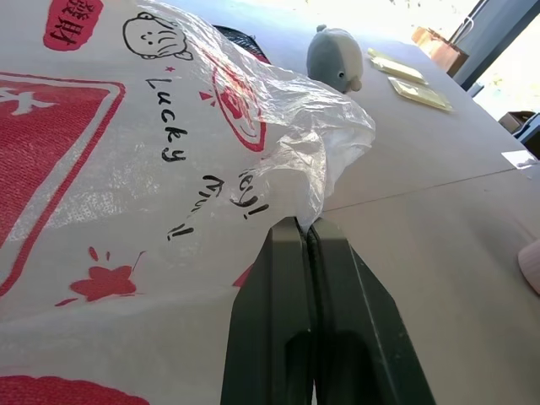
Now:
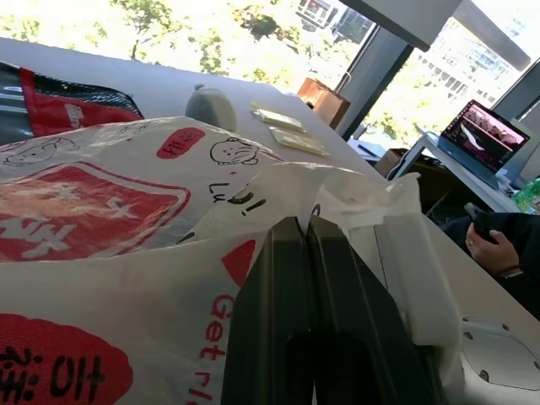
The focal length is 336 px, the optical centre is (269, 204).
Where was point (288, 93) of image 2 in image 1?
[406, 41]
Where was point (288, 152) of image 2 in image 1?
[407, 105]
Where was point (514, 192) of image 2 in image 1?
out of view
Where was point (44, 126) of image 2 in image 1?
hidden
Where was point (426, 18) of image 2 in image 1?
out of view
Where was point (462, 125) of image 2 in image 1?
out of view
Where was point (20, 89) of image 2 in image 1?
hidden
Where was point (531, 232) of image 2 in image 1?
out of view
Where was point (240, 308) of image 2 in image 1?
on the gripper
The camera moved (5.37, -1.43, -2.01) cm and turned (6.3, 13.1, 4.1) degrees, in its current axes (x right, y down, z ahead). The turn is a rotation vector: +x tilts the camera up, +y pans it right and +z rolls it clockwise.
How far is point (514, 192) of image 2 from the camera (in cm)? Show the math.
Same point in image 1: out of view, so can't triangulate
Estimated depth ≈ 135.6 cm
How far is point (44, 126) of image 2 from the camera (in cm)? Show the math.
Same point in image 1: hidden, so can't triangulate
Estimated depth ≈ 32.1 cm
